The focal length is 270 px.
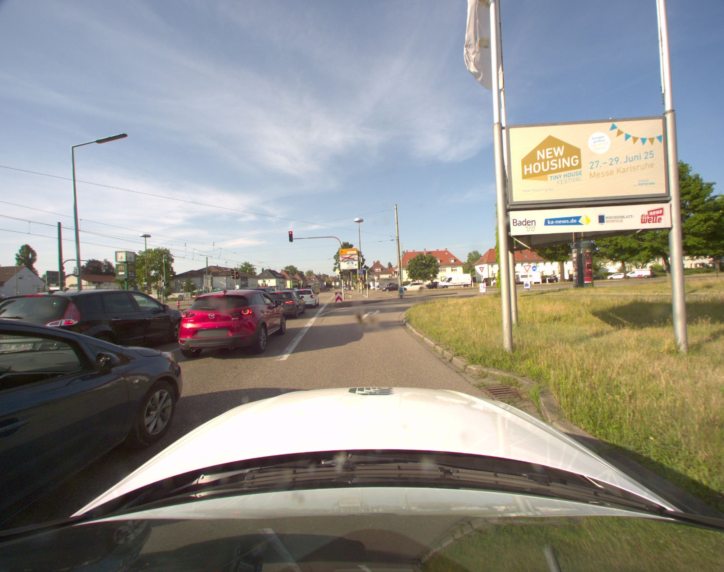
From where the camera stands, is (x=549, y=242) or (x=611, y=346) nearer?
(x=611, y=346)

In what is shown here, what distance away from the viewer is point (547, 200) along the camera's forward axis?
204 inches

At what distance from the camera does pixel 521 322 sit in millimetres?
7567

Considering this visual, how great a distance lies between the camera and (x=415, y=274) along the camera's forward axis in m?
69.3

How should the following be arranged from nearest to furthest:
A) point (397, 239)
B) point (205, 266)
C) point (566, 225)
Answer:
1. point (566, 225)
2. point (397, 239)
3. point (205, 266)

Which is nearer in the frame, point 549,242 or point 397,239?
point 549,242

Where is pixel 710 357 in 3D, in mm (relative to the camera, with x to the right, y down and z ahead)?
(5599, 1179, 4413)

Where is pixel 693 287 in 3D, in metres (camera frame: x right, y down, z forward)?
(19.53, 0.21, 16.22)

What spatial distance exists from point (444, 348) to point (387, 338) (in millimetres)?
2154

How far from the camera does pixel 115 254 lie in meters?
24.6

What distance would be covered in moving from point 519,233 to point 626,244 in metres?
31.1

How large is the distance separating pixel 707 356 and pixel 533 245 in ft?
12.7

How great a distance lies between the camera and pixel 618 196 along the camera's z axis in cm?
519

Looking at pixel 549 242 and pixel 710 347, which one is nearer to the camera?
pixel 710 347

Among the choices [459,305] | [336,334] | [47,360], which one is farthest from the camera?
[459,305]

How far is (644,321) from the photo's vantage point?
810 cm

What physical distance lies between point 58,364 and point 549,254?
54.3m

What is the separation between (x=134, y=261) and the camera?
25.6 m

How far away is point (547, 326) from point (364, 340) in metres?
5.03

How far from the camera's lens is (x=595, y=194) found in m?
5.20

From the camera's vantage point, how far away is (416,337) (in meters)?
7.90

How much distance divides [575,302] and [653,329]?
684cm

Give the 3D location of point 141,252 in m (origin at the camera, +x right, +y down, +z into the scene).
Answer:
(-65.63, -9.04, 78.76)
